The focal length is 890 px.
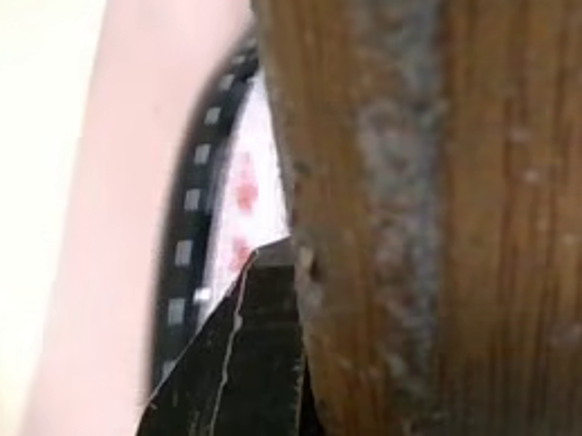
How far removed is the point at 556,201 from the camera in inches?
2.27

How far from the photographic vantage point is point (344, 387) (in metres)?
0.064

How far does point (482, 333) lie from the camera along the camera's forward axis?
6.3cm

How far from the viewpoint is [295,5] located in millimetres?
57

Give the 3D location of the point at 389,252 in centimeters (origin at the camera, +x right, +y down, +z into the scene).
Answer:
(0.7, 0.3, 6.4)

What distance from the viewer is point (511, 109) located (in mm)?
54

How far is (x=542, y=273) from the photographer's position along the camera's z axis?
6.0 cm

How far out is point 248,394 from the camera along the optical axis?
0.073 m

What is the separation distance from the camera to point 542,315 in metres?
0.062

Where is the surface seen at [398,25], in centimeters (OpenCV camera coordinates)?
(0.7, -1.2, 5.4)

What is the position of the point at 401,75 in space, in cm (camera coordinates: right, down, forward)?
(0.7, -0.9, 5.6)

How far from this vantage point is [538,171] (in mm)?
57
